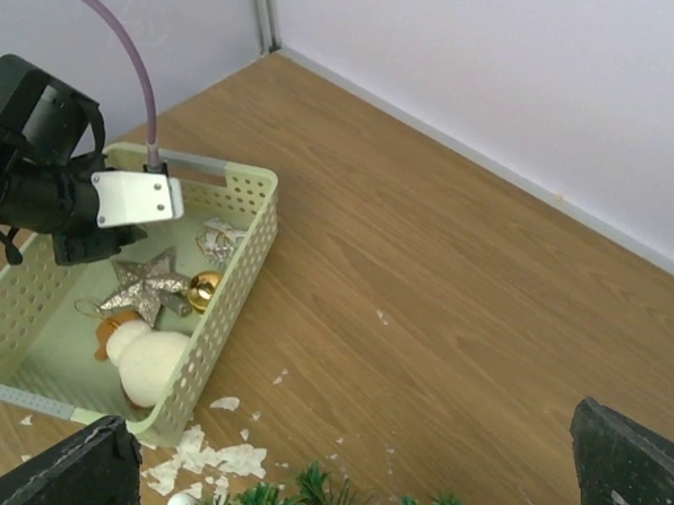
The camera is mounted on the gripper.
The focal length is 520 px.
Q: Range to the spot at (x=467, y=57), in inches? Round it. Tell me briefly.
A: From the viewpoint of this photo, the spot at (x=467, y=57) is 25 in away.
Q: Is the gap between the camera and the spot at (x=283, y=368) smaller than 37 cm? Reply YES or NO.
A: NO.
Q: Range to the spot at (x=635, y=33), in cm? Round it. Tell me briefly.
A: The camera sees the spot at (x=635, y=33) at a depth of 47 cm.
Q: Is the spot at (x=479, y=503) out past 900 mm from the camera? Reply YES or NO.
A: NO.
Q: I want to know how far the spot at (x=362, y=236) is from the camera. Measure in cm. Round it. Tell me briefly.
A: The spot at (x=362, y=236) has a depth from the camera of 60 cm.
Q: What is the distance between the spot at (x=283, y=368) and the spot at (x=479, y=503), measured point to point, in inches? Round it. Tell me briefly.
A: From the spot at (x=283, y=368) to the spot at (x=479, y=503) it is 8 in.
